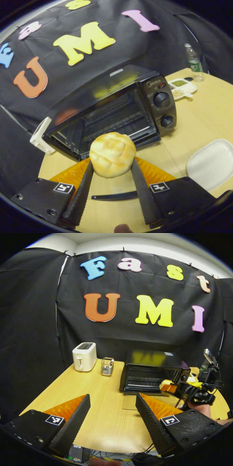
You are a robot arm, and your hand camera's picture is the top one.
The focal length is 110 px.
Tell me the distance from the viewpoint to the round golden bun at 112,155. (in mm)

roughly 123 millimeters

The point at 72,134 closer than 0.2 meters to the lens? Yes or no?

no

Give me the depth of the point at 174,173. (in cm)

roughly 18.3 centimeters

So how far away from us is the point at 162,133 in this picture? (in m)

roughly 0.276 meters

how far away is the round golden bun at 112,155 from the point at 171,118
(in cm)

roughly 19.1 centimeters

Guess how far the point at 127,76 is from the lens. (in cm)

roughly 25.5 centimeters

